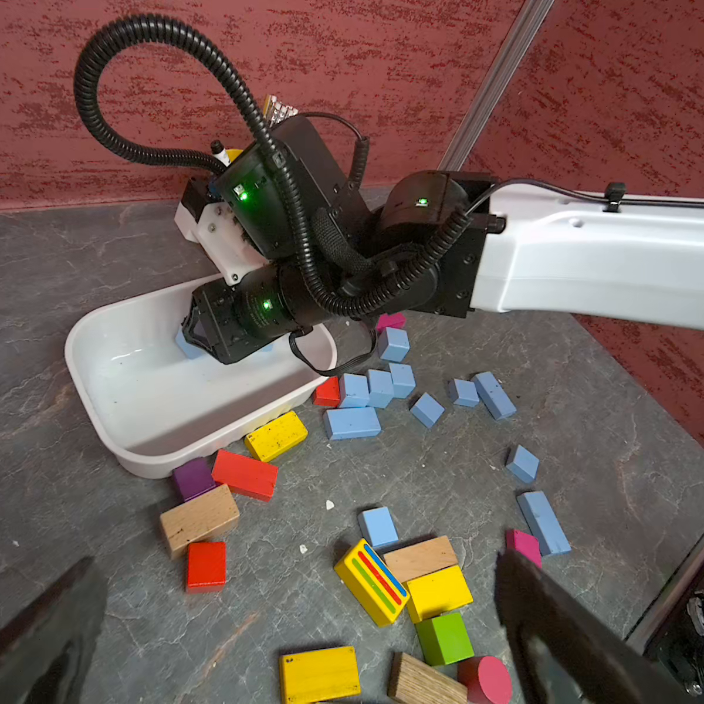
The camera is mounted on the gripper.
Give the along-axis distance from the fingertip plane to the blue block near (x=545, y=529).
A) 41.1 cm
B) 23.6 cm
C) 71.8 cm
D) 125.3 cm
B
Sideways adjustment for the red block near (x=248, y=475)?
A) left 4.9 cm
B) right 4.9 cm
A
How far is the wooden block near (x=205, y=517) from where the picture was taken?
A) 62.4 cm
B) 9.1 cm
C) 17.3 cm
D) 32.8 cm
D
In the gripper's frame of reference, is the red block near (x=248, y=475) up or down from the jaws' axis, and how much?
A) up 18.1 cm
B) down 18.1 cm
B
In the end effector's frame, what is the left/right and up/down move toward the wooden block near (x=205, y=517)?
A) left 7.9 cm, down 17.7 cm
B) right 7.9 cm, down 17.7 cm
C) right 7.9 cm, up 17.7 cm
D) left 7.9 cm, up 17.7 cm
A
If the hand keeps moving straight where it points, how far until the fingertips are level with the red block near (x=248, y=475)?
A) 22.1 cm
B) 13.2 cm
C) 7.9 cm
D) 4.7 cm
A
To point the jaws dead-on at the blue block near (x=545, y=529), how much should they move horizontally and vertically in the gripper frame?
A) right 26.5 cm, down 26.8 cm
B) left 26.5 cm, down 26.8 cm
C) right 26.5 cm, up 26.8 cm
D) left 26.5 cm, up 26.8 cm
A
